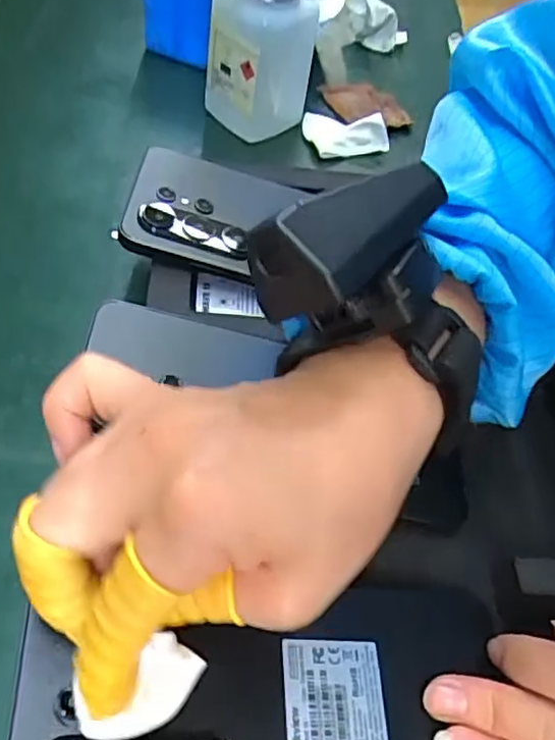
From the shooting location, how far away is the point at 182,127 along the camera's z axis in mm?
457

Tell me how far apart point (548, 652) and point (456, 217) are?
15.0 cm

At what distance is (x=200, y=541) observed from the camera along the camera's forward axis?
0.156 metres

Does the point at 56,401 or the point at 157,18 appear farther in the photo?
the point at 157,18

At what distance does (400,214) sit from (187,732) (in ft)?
0.567

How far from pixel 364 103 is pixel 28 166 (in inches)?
9.92

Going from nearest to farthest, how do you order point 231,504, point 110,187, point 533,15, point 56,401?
point 231,504, point 56,401, point 533,15, point 110,187

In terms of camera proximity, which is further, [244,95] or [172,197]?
[244,95]

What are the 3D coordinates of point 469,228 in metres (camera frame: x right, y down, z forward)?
(0.067, -0.049, 0.230)

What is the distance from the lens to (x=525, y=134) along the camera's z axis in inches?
10.45

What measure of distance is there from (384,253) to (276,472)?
0.074 metres

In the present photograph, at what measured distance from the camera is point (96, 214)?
1.275 ft

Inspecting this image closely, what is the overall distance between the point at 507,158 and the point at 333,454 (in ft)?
0.499

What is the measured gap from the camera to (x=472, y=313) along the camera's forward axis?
23.5 cm

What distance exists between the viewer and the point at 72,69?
1.604 ft

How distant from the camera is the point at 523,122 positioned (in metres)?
0.266

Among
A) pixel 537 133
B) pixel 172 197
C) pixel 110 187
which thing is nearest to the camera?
pixel 537 133

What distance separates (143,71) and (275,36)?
0.143m

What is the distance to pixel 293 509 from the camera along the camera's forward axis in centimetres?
16.8

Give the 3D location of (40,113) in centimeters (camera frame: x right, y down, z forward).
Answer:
(-16.2, -17.4, 44.8)

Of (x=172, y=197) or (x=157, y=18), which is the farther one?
(x=157, y=18)

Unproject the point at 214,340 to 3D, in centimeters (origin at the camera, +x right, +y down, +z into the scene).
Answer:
(-2.9, -1.3, 29.6)

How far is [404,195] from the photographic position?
0.679ft
